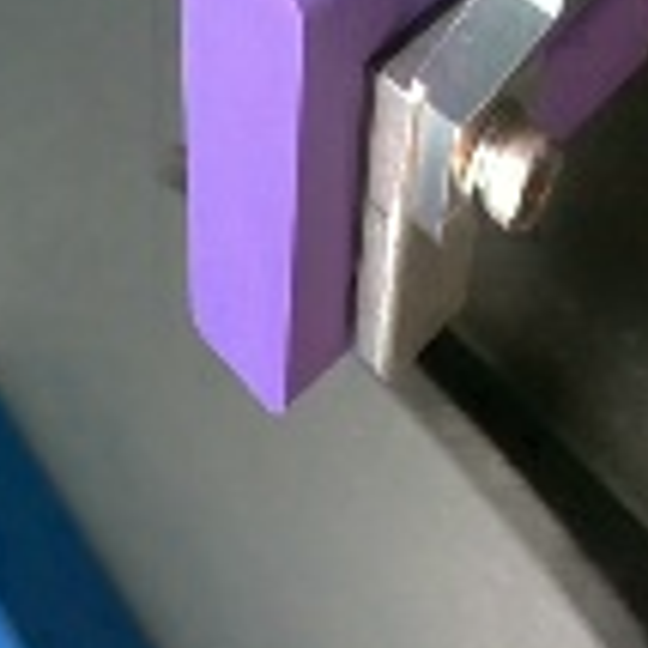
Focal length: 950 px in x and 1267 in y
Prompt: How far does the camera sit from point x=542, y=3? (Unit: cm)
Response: roughly 10.6 cm

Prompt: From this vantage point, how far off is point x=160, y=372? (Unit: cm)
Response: roughly 29.4 cm

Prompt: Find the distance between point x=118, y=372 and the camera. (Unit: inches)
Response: roughly 11.9 in

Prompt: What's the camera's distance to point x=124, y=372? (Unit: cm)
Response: roughly 30.2 cm

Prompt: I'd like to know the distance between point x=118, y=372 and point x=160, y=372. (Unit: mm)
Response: roughly 18 mm

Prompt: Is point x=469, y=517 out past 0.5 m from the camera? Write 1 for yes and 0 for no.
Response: 0

